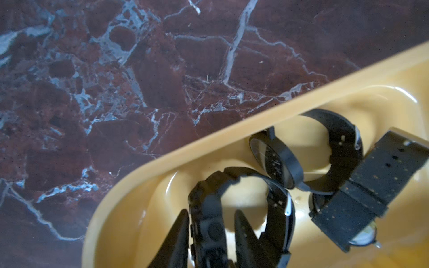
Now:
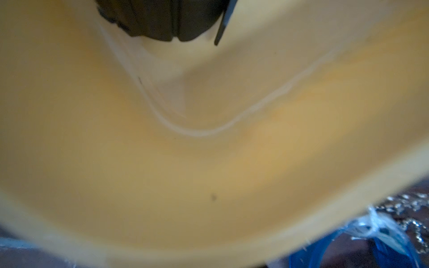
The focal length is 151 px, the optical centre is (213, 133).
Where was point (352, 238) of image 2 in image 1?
out of view
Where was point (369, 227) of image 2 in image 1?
out of view
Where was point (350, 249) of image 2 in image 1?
out of view
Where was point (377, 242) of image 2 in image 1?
out of view
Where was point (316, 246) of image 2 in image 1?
out of view
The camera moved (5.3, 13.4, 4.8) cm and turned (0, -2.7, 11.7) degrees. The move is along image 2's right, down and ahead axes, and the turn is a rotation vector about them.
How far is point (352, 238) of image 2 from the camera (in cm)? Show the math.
Match in image 1: out of view, so can't triangulate
Depth by eye ≈ 9.8 cm
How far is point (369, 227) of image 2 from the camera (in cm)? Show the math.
Match in image 1: out of view, so can't triangulate
Depth by eye ≈ 7.6 cm
